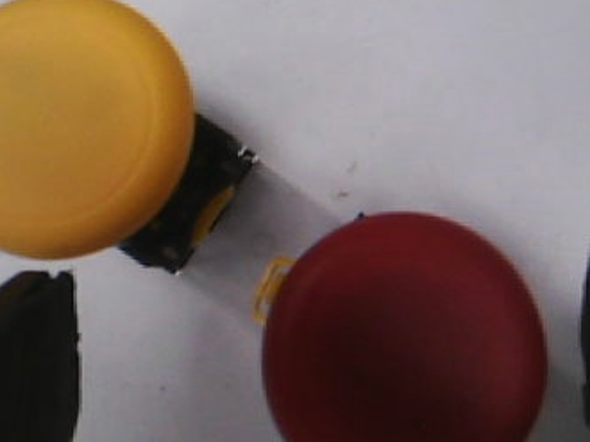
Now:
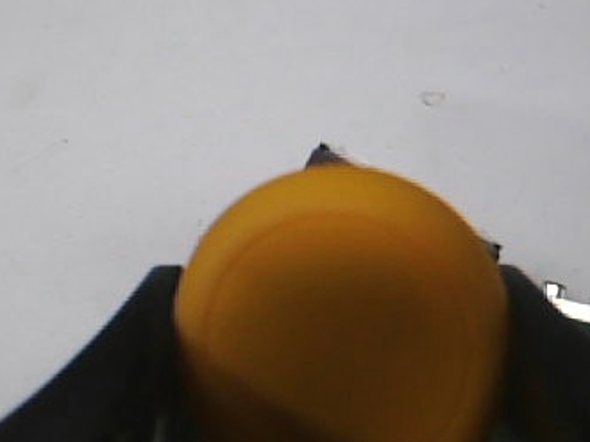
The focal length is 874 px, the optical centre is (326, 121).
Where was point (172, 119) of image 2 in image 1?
out of view
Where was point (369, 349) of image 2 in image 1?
moved
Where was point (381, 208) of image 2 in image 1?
moved
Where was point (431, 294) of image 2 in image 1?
moved
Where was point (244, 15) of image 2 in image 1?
out of view
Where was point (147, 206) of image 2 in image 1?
[274, 104]
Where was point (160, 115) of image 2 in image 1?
out of view
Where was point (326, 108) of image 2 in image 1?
out of view
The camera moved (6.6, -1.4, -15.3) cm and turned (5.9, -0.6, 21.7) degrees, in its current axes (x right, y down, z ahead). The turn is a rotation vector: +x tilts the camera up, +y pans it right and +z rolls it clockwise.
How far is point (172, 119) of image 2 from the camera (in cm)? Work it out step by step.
Same point in image 1: out of view, so can't triangulate
Depth ~ 36.0 cm
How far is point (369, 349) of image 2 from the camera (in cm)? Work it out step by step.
Same point in image 1: it moved, so can't triangulate
Depth ~ 9.9 cm
